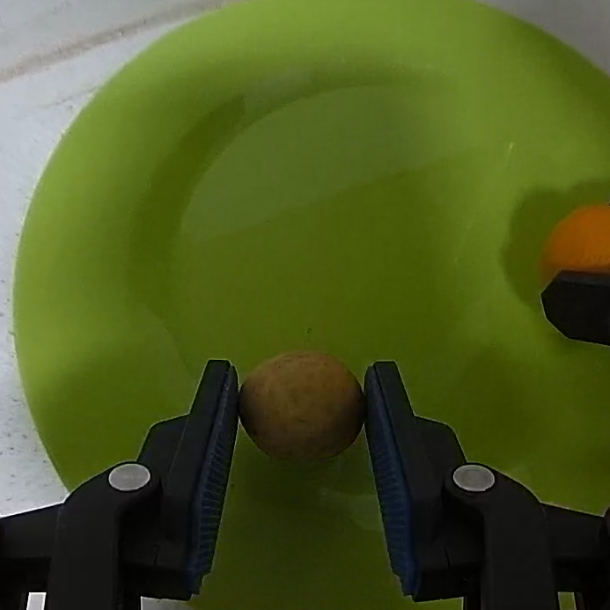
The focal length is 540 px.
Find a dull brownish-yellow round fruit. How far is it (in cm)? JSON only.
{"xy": [298, 406], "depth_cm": 11.1}
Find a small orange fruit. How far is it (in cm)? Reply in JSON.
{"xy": [597, 239], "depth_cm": 12.9}
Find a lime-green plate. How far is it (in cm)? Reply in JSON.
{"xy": [348, 172], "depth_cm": 17.2}
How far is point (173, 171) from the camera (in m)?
0.165
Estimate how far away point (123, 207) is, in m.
0.155
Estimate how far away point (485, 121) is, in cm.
18.1
